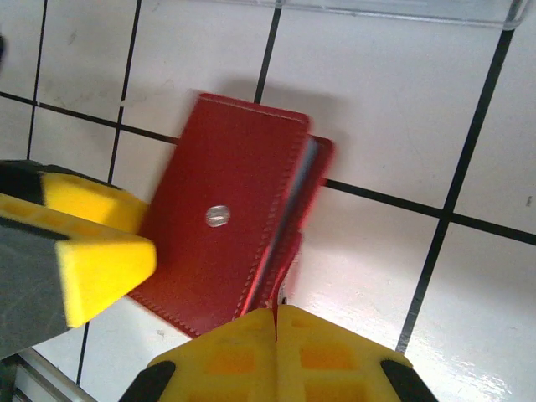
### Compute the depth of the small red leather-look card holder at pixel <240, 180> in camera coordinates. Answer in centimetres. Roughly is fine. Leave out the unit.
14

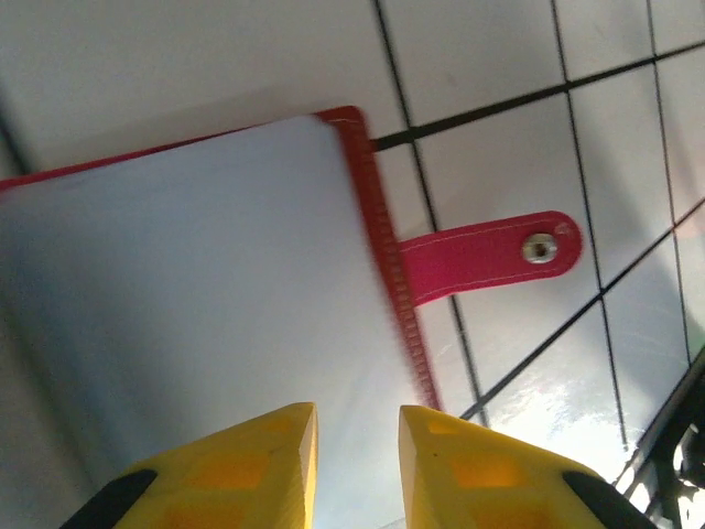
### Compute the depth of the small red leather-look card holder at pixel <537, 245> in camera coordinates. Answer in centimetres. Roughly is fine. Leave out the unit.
13

